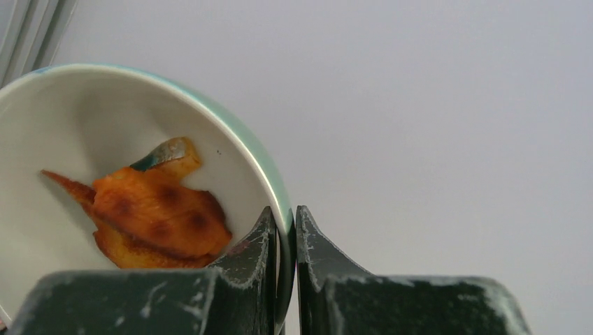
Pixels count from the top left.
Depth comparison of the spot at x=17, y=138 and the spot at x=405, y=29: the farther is the spot at x=405, y=29.
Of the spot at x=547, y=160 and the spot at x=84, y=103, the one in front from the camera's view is the spot at x=84, y=103.
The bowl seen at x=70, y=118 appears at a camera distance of 15.4 cm.
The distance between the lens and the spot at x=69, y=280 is 3.4 cm.
